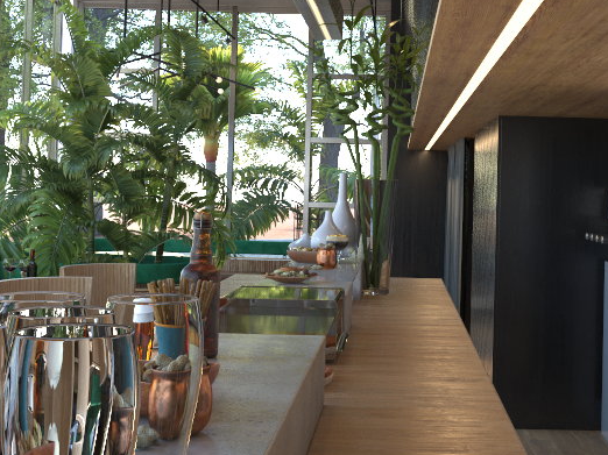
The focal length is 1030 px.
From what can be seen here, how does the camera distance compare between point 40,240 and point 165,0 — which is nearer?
point 40,240

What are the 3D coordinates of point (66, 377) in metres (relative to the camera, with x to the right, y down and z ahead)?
(-0.18, 0.11, 0.81)

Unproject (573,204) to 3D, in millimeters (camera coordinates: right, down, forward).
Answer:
(1748, -147, 6582)

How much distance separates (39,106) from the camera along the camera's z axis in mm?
10380

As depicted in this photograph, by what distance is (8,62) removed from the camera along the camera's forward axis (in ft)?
38.0

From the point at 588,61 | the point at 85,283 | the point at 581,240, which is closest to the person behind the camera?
the point at 588,61

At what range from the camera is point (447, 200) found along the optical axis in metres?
11.7

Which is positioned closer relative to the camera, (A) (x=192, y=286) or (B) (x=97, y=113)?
(A) (x=192, y=286)

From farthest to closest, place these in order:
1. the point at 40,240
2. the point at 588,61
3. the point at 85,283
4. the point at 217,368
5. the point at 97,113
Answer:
the point at 97,113
the point at 40,240
the point at 85,283
the point at 588,61
the point at 217,368

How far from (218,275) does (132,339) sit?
1.15 metres

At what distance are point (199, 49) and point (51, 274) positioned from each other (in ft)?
8.16

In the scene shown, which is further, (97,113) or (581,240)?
(97,113)

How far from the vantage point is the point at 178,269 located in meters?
9.10

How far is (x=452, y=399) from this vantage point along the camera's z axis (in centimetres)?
237

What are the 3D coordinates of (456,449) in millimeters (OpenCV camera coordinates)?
(282, 409, 1921)

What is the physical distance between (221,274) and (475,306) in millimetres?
4991

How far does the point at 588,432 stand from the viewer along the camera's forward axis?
6578 mm

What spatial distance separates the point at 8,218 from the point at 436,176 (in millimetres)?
5562

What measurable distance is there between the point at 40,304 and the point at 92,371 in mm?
270

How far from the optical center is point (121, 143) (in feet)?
29.5

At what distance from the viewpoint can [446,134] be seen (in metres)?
9.04

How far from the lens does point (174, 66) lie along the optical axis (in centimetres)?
944

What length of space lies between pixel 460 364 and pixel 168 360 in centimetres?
189
